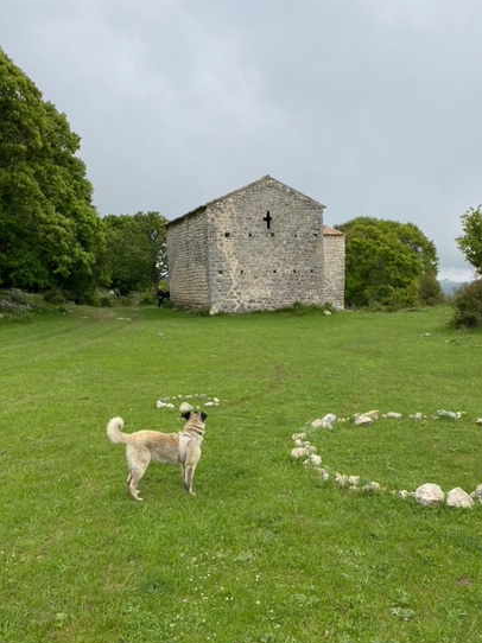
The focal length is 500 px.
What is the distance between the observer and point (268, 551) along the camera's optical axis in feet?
17.4

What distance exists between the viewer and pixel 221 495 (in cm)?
666

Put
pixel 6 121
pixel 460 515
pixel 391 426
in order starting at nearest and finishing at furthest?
pixel 460 515 < pixel 391 426 < pixel 6 121

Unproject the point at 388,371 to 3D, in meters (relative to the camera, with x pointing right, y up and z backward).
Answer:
(4.49, -1.53, -15.16)

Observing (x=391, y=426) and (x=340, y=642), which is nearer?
(x=340, y=642)

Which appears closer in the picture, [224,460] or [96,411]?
[224,460]

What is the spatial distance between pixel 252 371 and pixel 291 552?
401 inches

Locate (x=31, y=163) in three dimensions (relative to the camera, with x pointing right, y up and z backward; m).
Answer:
(-12.34, 9.34, -29.51)

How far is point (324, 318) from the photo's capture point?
3125 centimetres

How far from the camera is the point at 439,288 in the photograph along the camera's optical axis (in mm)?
47019

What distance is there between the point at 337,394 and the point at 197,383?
12.6ft

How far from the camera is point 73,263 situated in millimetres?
32392

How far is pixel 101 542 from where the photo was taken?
550 centimetres

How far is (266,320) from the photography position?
30.0m

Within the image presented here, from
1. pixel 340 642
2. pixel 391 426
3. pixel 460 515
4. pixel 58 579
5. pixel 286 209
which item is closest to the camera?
pixel 340 642

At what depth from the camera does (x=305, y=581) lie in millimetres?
4786

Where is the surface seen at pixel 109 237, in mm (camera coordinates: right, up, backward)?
(-13921, 8891, -53136)

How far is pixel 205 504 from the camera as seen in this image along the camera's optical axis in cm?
638

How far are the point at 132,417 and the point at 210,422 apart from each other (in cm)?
171

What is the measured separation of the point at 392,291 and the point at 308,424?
56.3 m

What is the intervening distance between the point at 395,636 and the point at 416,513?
215 centimetres

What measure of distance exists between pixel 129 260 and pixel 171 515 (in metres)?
49.1

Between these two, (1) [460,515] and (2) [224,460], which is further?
(2) [224,460]
